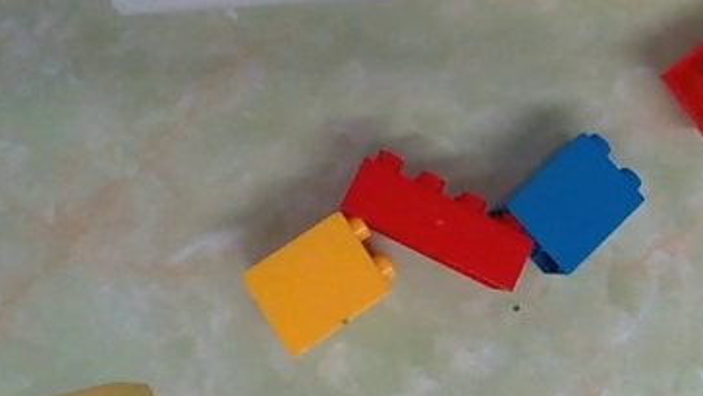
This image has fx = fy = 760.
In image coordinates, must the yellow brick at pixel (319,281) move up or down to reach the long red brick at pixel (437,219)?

up

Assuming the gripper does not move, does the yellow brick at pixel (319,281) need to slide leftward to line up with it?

no

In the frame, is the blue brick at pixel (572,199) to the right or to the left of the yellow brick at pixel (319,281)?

right

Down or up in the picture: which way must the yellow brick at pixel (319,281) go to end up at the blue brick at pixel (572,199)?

up

